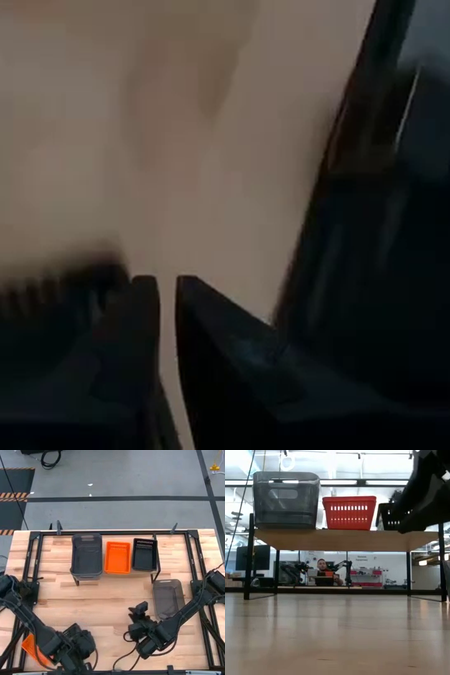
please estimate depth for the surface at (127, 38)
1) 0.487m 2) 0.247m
2) 0.247m
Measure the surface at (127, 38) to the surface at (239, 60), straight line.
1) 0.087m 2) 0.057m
2) 0.057m
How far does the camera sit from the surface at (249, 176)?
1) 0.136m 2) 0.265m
2) 0.265m
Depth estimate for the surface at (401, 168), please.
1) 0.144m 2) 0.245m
2) 0.245m
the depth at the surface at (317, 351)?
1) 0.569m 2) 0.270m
2) 0.270m
